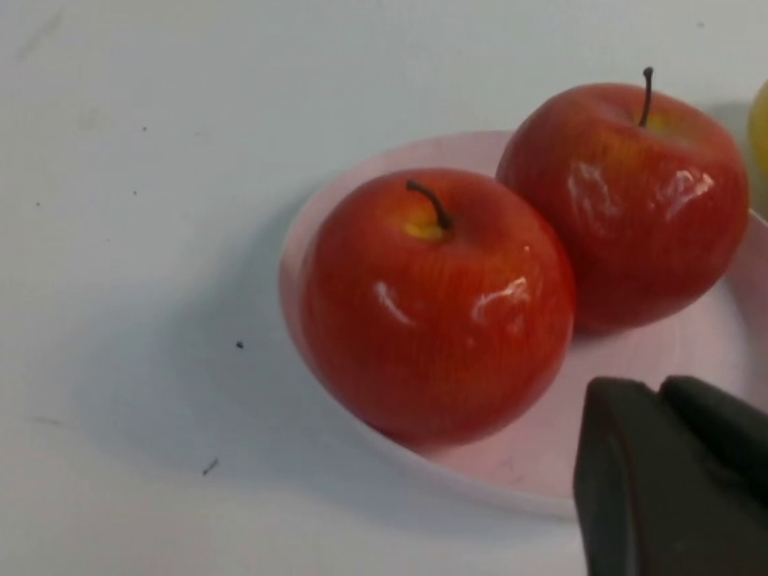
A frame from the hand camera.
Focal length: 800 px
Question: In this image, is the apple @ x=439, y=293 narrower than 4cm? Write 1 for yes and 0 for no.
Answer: 0

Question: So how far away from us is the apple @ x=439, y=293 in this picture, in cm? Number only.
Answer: 20.1

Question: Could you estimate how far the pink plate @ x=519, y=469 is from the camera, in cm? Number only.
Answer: 24.3

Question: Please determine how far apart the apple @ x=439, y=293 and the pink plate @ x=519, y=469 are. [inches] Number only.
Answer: 2.9

